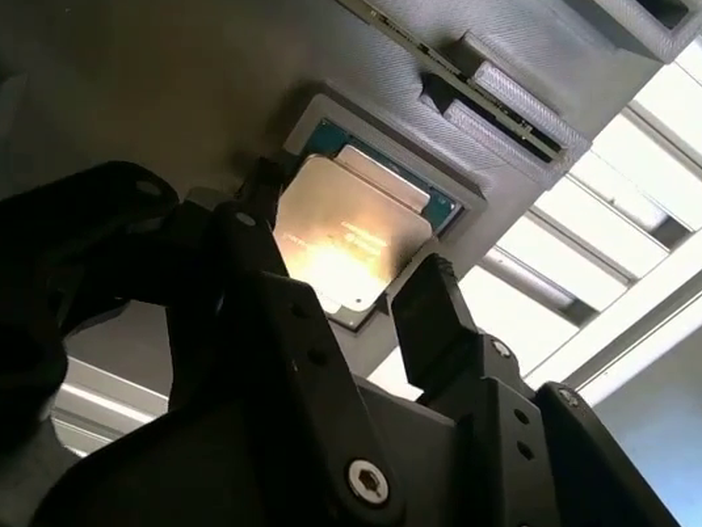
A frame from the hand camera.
Prompt: Which of these is closer to the viewer: the spot at pixel x=424, y=313 or the spot at pixel x=307, y=359?
Response: The spot at pixel x=307, y=359.

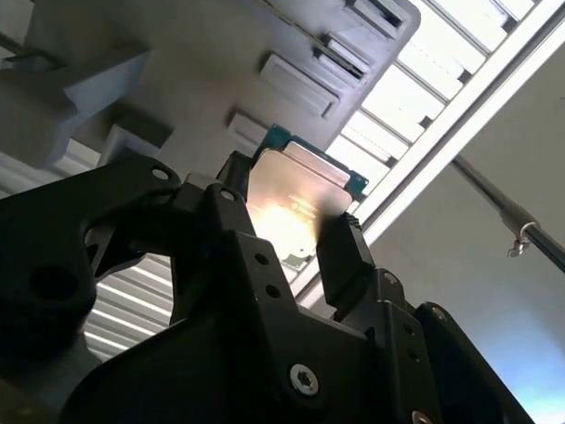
Prompt: Which of these is closer to the viewer: the spot at pixel x=410, y=12 or the spot at pixel x=151, y=105?
Response: The spot at pixel x=410, y=12.

